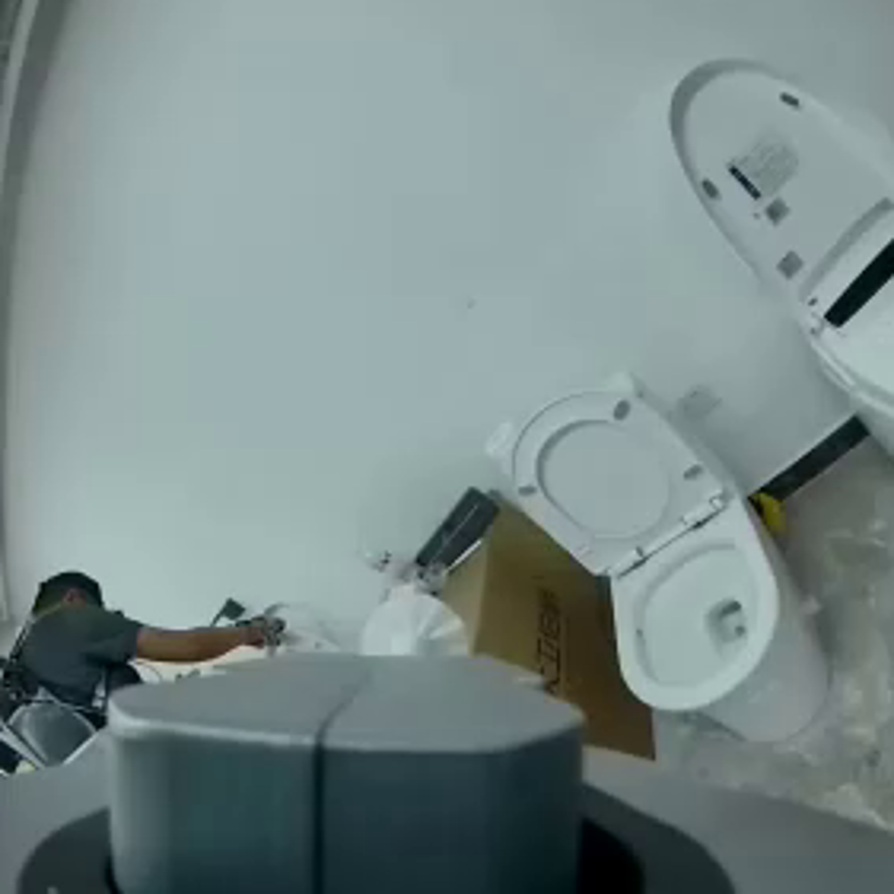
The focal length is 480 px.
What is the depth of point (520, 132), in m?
0.88
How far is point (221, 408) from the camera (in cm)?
151.3
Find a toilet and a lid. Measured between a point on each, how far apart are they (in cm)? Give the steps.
Toilet: at (714, 621), depth ~ 97.9 cm
Lid: at (599, 469), depth ~ 97.0 cm
Offset in the image plane ~ 47.2 cm
Depth offset = 97.9 - 97.0 = 0.9 cm
Total distance = sqrt(offset in the image plane**2 + depth offset**2) = sqrt(47.2**2 + 0.9**2) = 47.2 cm
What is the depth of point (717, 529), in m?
0.89
